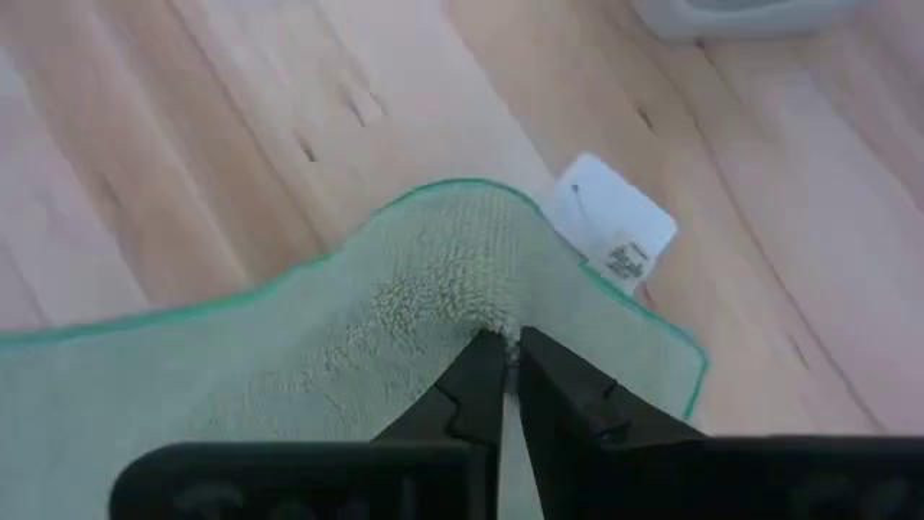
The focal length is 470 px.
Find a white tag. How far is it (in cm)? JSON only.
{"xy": [612, 224], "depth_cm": 18.9}
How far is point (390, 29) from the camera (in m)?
0.198
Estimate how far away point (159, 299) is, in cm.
20.1
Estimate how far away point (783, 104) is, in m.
0.185
